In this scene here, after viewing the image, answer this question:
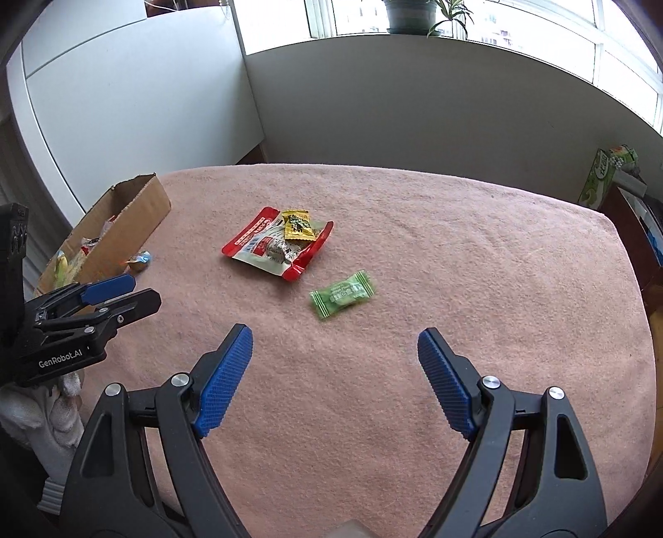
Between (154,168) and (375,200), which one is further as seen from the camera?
(154,168)

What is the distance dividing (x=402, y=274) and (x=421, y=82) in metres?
0.584

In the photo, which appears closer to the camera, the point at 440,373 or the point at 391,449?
the point at 440,373

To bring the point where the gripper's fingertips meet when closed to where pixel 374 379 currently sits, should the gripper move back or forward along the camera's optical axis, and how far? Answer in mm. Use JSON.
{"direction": "forward", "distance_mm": 20}

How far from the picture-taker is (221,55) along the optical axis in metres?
0.491

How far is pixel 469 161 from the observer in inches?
24.50

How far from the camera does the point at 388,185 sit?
283 millimetres

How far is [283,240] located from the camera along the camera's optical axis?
225mm

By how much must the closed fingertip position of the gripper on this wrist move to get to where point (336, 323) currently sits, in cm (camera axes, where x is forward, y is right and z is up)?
(5.3, 0.3, -0.9)

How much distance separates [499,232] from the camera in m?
0.214

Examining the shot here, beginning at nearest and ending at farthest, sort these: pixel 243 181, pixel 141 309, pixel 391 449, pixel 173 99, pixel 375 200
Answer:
1. pixel 391 449
2. pixel 141 309
3. pixel 375 200
4. pixel 243 181
5. pixel 173 99

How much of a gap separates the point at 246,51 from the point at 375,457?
923 mm

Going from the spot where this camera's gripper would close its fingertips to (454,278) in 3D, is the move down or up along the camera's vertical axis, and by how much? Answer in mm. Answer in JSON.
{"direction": "up", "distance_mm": 22}

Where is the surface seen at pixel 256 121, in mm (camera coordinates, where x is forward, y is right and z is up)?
(724, -248, 460)

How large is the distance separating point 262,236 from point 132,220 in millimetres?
200

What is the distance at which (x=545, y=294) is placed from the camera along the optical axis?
0.532ft

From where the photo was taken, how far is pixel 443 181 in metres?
0.278

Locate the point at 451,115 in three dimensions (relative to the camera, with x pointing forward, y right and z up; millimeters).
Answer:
(544, 319, 388)

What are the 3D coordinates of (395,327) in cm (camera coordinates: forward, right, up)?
(17.4, 4.5, -4.7)

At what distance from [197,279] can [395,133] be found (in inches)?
25.44

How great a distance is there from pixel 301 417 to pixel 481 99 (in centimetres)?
73.6

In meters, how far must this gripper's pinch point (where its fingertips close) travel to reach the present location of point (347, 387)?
0.048

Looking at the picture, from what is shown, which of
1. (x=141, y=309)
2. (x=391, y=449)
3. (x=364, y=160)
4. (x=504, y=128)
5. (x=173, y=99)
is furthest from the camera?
(x=364, y=160)

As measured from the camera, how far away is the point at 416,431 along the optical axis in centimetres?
12.2

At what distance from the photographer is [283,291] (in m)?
0.207

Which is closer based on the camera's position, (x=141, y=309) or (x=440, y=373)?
(x=440, y=373)

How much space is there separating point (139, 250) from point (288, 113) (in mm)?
622
